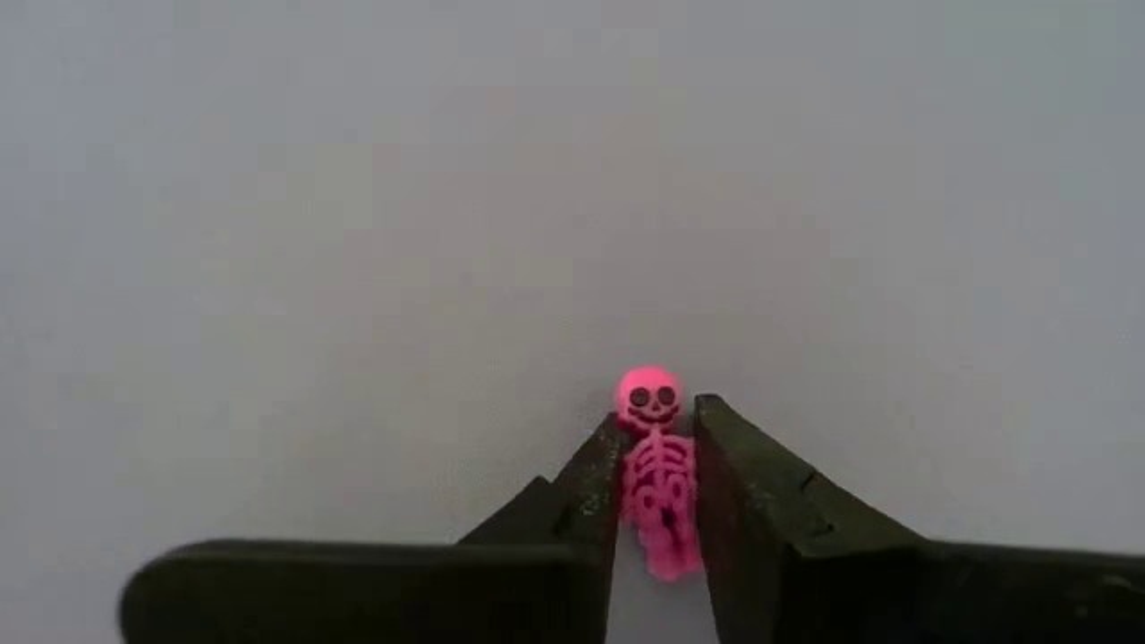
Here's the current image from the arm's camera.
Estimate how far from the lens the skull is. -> The camera is 10.2cm from the skull.
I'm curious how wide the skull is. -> About 1.1cm.
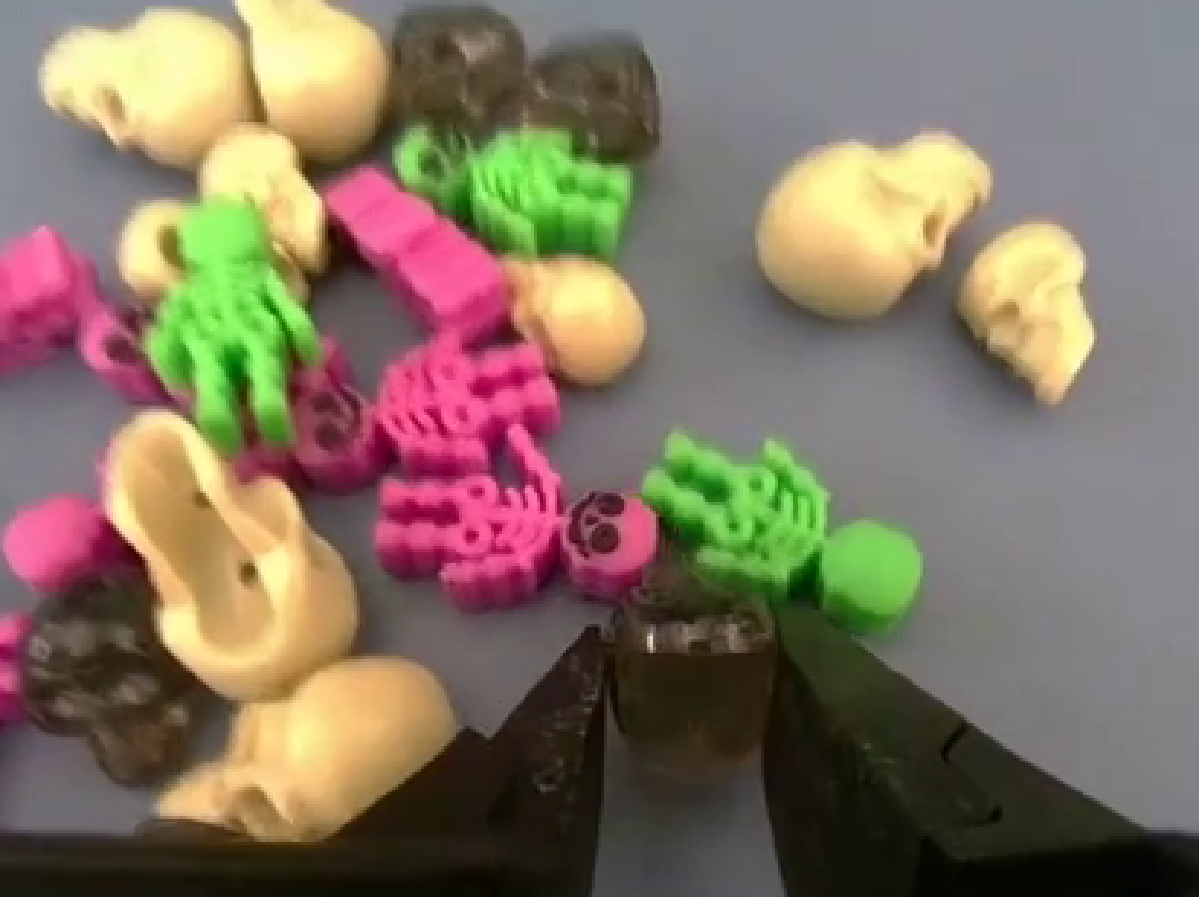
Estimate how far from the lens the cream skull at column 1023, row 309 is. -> The camera is 12.3cm from the cream skull at column 1023, row 309.
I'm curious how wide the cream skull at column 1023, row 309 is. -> About 1.8cm.
